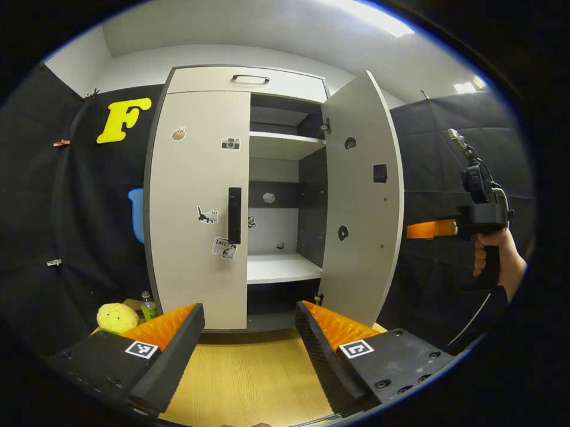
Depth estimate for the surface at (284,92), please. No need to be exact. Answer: Maybe 48 cm.
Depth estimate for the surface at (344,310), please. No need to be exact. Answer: Maybe 41 cm.
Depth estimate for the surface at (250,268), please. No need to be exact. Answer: Maybe 59 cm.
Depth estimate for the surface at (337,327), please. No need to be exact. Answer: Maybe 10 cm.
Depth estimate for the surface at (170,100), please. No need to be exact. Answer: Maybe 38 cm.
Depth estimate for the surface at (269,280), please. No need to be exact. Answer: Maybe 50 cm.
